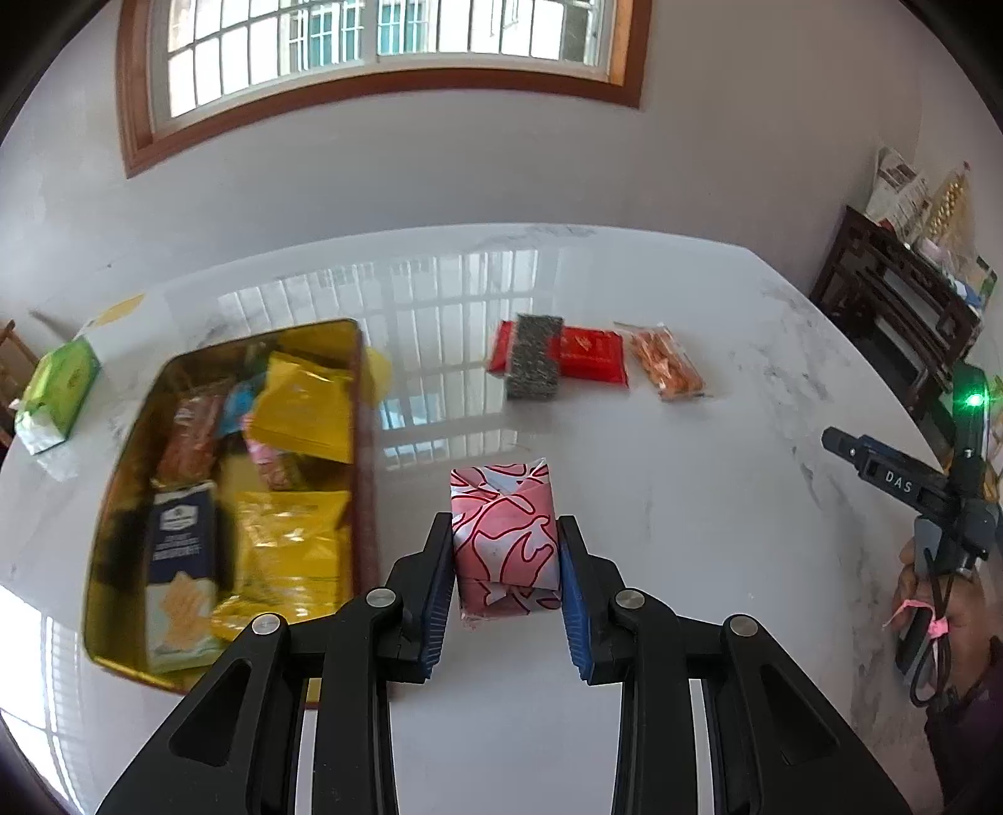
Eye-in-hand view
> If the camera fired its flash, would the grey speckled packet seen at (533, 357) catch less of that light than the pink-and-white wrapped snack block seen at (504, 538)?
Yes.
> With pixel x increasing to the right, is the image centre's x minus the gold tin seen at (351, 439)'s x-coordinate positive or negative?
Positive.
